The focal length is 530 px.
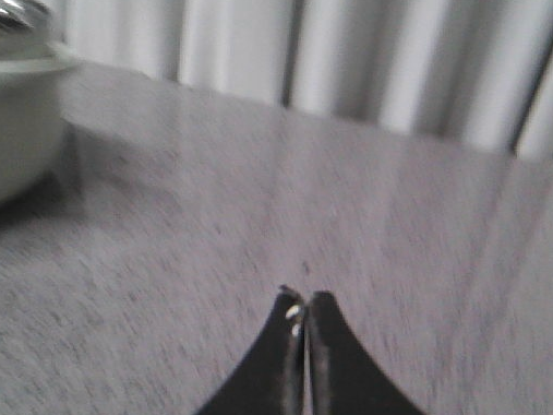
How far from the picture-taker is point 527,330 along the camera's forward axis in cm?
35.9

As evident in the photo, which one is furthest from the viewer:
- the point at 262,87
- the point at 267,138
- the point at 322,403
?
the point at 262,87

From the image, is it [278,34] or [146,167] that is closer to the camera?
[146,167]

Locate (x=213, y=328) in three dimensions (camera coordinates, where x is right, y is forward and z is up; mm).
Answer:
(-37, 326, -72)

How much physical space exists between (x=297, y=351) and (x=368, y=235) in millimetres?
357

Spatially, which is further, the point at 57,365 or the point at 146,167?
the point at 146,167

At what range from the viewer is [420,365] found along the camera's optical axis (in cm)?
32.0

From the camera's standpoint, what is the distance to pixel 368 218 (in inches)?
18.26

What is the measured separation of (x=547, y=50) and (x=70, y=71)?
0.525m

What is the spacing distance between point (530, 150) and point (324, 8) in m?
0.314

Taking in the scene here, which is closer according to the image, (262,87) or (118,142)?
(118,142)

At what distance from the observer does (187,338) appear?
31.8cm

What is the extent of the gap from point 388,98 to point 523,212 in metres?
0.254

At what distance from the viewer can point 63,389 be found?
0.281 meters

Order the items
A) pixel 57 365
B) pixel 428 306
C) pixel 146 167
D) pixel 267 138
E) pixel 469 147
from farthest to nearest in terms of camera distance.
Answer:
pixel 469 147, pixel 267 138, pixel 146 167, pixel 428 306, pixel 57 365

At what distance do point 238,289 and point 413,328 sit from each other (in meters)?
0.117

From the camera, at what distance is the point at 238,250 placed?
396 millimetres

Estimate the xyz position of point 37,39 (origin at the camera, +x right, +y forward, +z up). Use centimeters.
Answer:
(-16.4, 37.6, 11.5)

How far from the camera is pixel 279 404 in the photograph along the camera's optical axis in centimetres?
7.5

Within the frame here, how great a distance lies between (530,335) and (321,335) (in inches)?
12.29

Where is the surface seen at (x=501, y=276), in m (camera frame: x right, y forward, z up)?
(0.175, 0.410, -0.054)

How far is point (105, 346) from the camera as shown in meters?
0.309

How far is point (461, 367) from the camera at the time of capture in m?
0.324
